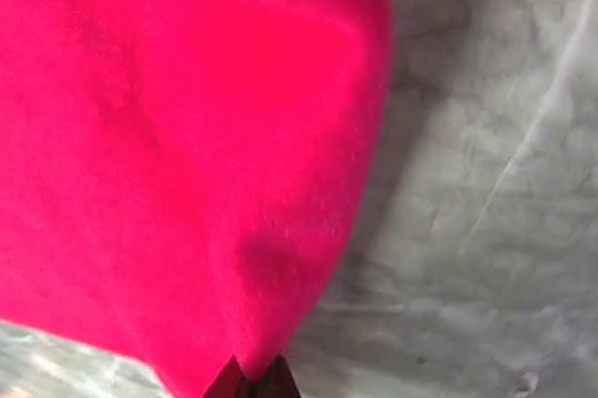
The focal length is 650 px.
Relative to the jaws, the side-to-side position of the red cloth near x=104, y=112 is 2.8 centimeters to the left.
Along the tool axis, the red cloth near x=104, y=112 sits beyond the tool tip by 2.1 centimeters.
